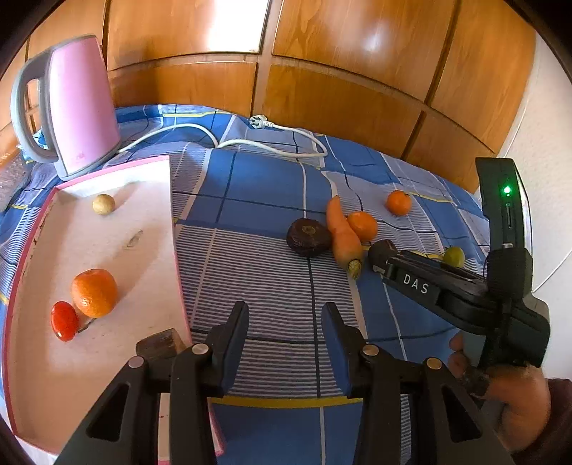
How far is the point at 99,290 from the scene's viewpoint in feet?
0.370

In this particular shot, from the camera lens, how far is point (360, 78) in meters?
0.339

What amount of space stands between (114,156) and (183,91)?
0.678 feet

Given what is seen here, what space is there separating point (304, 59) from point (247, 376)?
50.3 cm

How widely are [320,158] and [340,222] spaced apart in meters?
0.167

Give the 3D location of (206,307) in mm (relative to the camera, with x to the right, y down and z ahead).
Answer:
(-59, 44, 156)

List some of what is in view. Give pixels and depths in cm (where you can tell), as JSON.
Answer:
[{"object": "kettle", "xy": [84, 104]}, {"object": "tray", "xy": [107, 250], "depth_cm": 16.2}]

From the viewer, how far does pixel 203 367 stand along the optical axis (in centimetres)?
7.2

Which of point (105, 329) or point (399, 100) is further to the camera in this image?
point (399, 100)

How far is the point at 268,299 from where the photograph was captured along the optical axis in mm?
173

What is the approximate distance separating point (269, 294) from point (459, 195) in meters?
0.574

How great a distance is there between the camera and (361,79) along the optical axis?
0.342 meters

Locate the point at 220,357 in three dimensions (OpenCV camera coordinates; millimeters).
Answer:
(-25, 43, 77)

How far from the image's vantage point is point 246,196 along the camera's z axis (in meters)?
0.253

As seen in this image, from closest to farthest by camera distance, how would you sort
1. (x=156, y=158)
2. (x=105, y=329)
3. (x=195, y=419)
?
(x=195, y=419) → (x=105, y=329) → (x=156, y=158)

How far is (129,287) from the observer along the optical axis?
14.7 centimetres

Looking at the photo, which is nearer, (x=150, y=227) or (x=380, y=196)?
(x=150, y=227)

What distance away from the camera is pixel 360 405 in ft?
0.405
